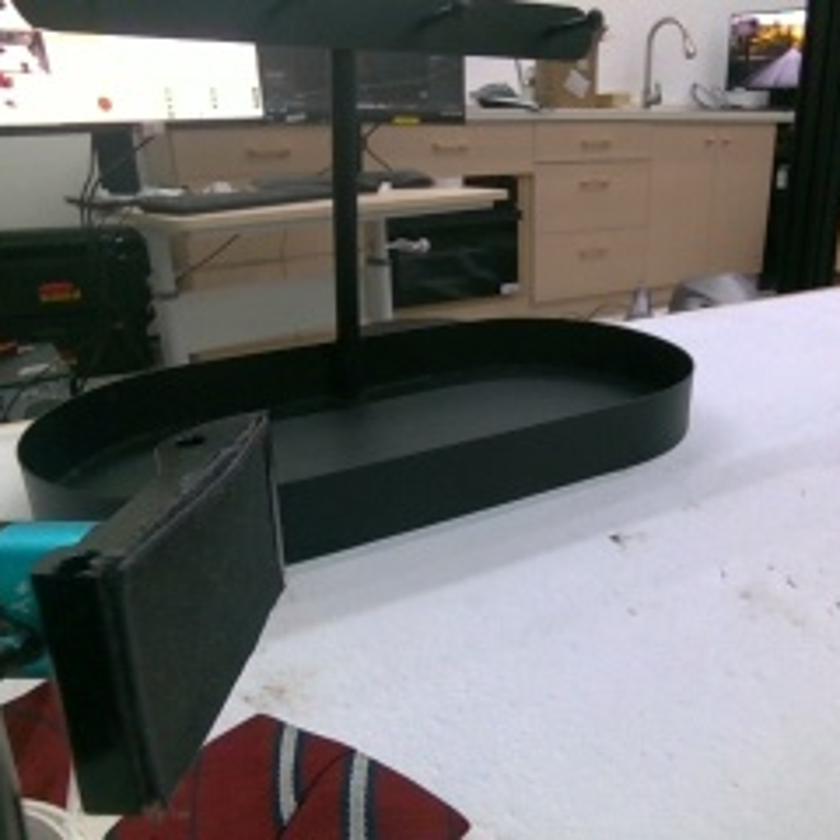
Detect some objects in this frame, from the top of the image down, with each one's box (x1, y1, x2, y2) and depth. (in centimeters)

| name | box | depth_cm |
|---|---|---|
| cardboard box | [536, 32, 602, 108] | 311.4 |
| computer monitor | [259, 46, 466, 126] | 193.4 |
| wooden cabinet | [648, 122, 774, 287] | 353.5 |
| wooden cabinet | [532, 122, 651, 304] | 319.8 |
| wooden cabinet | [368, 122, 532, 178] | 285.1 |
| wooden cabinet | [144, 126, 329, 189] | 232.0 |
| red striped necktie | [4, 682, 469, 840] | 16.4 |

